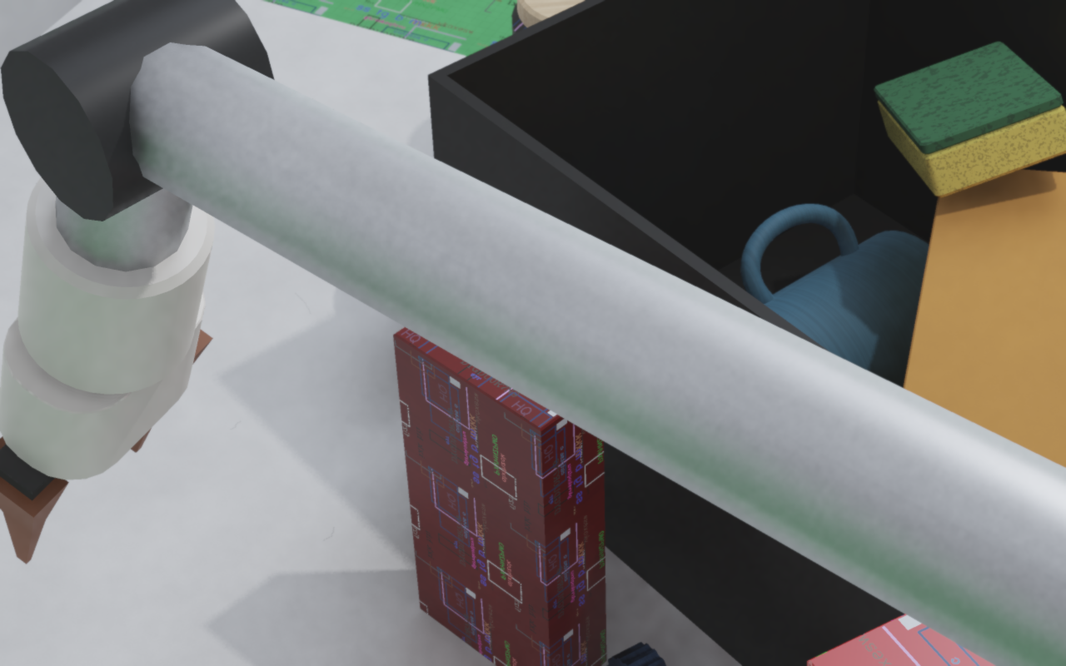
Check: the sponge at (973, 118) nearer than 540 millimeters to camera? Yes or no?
no
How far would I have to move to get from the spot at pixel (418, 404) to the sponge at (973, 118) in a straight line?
~292 millimeters
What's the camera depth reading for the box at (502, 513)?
957 millimeters or so.
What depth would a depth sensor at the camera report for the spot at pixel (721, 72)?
Estimated at 1154 millimeters.
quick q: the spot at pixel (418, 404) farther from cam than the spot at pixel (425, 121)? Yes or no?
no
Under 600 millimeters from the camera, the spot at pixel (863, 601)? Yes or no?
no
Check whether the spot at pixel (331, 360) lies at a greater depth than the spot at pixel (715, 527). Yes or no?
yes
